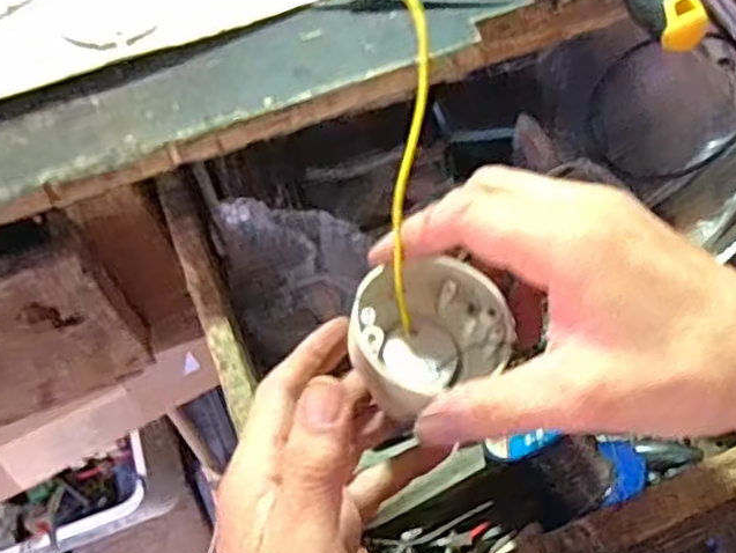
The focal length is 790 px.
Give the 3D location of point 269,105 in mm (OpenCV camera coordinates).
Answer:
(-45, -79, 382)

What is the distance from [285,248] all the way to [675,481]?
24.4cm

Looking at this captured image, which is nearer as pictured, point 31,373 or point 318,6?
point 318,6

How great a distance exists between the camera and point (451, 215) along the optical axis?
11.34 inches

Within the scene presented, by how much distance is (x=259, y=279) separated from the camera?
0.476 metres

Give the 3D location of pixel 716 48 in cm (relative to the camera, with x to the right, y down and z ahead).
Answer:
(22.6, -14.6, 50.1)

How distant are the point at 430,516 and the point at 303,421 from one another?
0.573 ft

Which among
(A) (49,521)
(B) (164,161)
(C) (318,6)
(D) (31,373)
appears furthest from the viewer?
(A) (49,521)

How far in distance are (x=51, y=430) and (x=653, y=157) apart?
1.914 ft

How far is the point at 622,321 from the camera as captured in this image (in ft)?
0.835

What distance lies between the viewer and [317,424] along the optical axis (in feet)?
0.910

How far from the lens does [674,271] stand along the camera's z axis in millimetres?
255

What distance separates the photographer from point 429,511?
425 millimetres

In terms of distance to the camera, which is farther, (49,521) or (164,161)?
(49,521)

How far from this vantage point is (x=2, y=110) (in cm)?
39.5

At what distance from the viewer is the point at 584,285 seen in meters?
0.258

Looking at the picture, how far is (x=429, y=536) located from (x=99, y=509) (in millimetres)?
519

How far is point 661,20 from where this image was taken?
37.5 cm

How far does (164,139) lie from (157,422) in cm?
50.8

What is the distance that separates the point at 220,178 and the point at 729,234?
0.331 meters

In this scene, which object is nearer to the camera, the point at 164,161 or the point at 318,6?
the point at 164,161

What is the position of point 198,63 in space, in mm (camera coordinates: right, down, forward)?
(-82, -104, 404)

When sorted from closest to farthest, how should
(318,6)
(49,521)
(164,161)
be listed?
(164,161)
(318,6)
(49,521)
